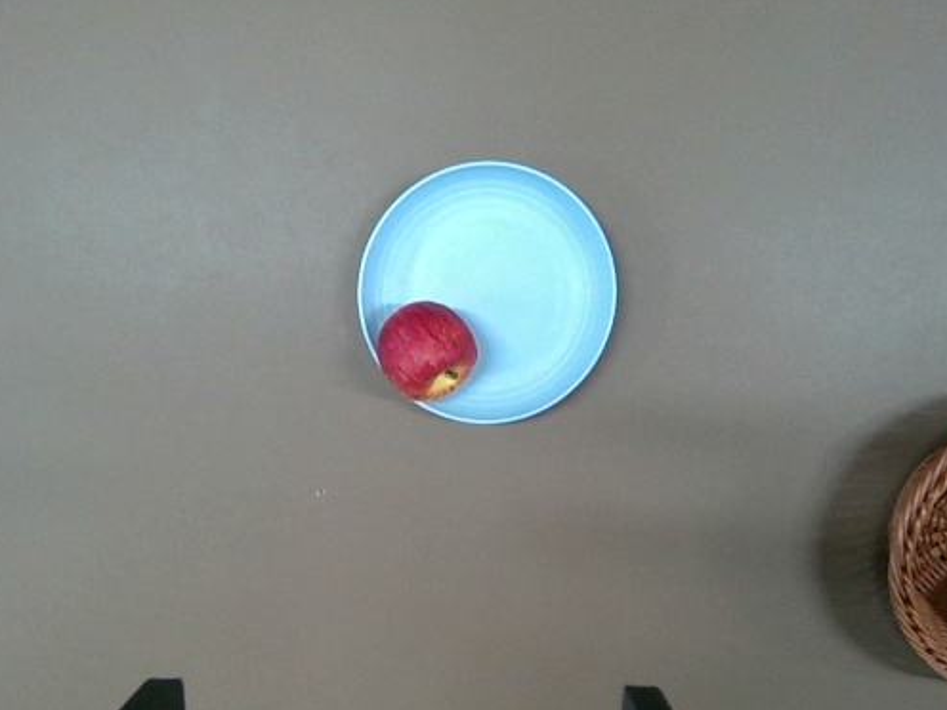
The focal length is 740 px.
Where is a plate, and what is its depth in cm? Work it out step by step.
Pixel: (489, 239)
Edge pixels: (397, 199), (581, 383)
Span in pixels = sqrt((581 - 397)**2 + (383 - 199)**2) = 260 px
True span ~ 20.1 cm
Distance = focal length * true span / span in pixels = 740 * 20.1 / 260 = 57.2 cm
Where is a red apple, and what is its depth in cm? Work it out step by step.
Pixel: (426, 344)
Edge pixels: (392, 315), (461, 384)
Span in pixels = sqrt((461 - 392)**2 + (384 - 315)**2) = 98 px
True span ~ 7.2 cm
Distance = focal length * true span / span in pixels = 740 * 7.2 / 98 = 54.4 cm
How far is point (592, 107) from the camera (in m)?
0.567
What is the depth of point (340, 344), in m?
0.608
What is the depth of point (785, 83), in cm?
55.9
